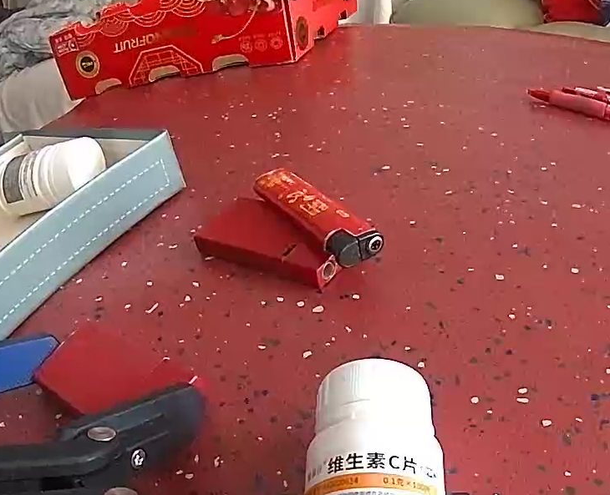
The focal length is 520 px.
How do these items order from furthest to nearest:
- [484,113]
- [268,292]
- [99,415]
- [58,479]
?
[484,113], [268,292], [99,415], [58,479]

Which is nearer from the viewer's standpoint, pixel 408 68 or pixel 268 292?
pixel 268 292

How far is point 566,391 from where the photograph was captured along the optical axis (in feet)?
0.448

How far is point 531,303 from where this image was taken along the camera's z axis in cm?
17.0

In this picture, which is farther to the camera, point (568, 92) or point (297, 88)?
point (297, 88)

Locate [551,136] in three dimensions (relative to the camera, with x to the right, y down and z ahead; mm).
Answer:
(141, -73, 277)

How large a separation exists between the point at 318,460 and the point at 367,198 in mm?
159

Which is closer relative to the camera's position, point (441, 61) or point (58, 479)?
point (58, 479)

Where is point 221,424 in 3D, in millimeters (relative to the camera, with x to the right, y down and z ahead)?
(-27, 54, 152)

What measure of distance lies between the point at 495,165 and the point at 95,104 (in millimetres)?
437

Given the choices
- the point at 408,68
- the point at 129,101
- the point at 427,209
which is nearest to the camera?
the point at 427,209

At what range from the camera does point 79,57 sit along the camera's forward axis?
1.726 feet

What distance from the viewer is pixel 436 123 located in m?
0.307

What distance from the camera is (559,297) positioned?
170 millimetres

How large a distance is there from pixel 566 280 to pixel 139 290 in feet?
0.578

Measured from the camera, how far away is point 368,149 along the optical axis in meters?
0.288

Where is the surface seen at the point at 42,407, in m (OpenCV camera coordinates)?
(-0.104, 0.055, 0.175)

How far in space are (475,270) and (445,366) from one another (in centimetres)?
5.0

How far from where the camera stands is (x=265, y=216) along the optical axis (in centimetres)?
22.5

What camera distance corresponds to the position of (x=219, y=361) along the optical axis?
0.573 ft

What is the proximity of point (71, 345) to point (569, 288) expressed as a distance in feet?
0.621

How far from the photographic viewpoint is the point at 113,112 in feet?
1.548

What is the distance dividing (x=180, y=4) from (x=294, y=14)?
4.38 inches
